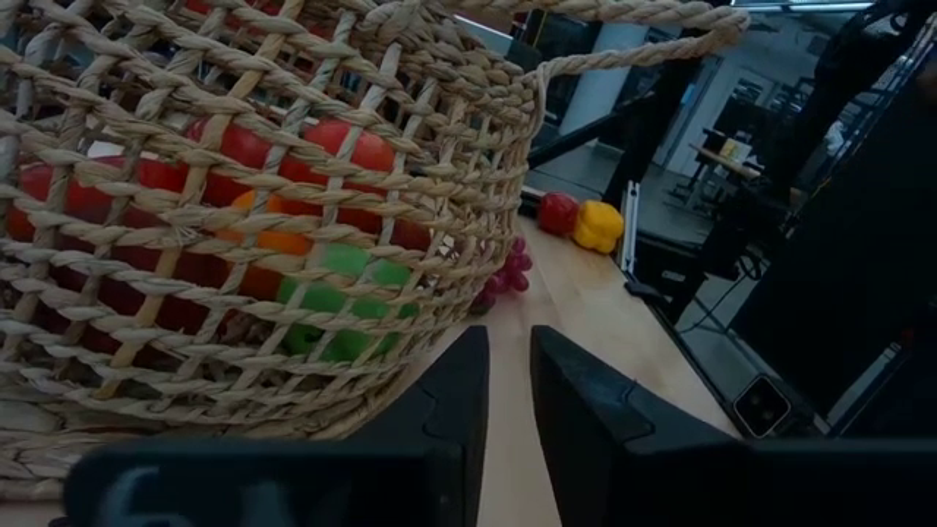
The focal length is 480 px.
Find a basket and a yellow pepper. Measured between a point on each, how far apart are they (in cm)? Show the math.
Basket: pixel (196, 87), depth ≈ 17.5 cm
Yellow pepper: pixel (600, 221), depth ≈ 70.6 cm
Offset across the image ≈ 29.4 cm
Depth offset = 70.6 - 17.5 = 53.1 cm
Straight-line distance = √(offset across the image² + depth offset²) = √(29.4² + 53.1²) = 60.7 cm
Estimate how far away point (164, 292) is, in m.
0.18
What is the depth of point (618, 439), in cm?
6.0
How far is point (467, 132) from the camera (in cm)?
24.3
